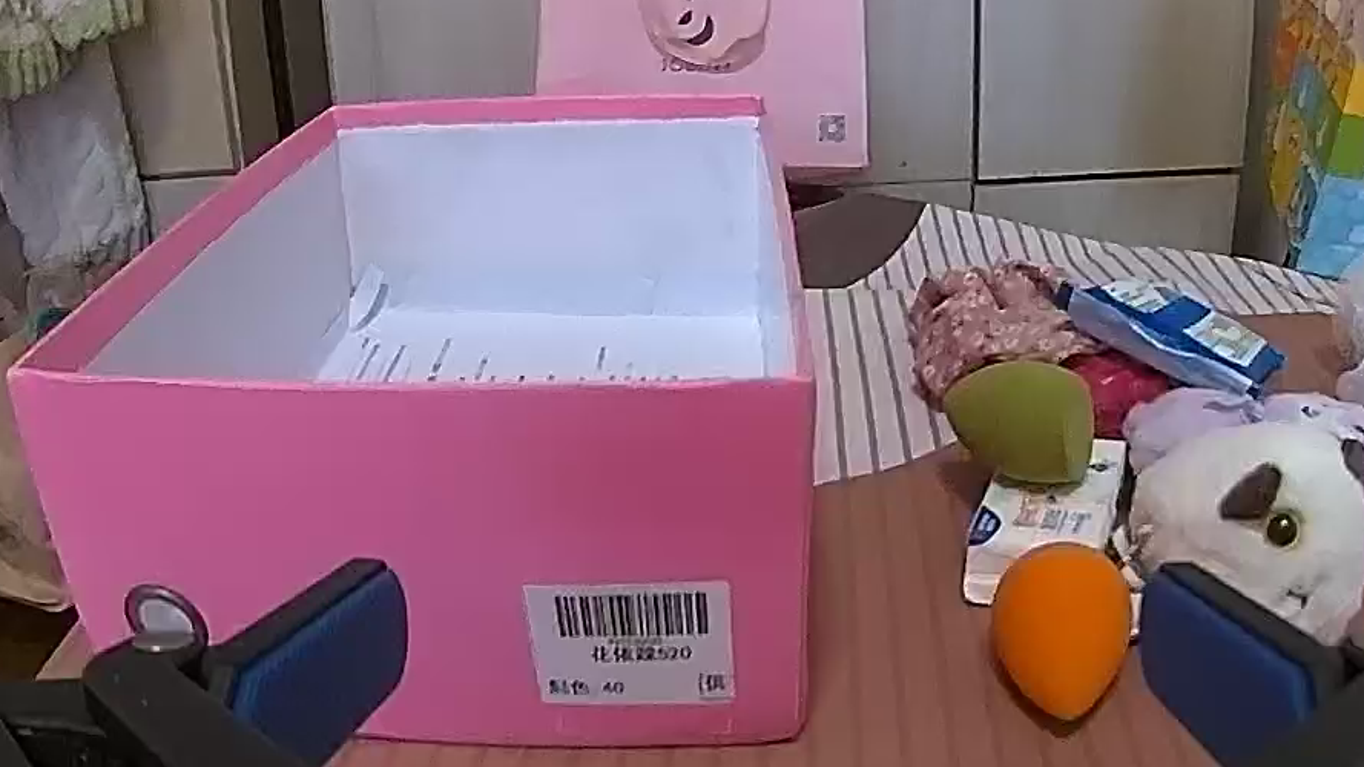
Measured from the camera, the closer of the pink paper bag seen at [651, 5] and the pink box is the pink box.
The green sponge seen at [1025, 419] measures five centimetres across.
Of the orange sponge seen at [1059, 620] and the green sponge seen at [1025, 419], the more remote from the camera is the green sponge.
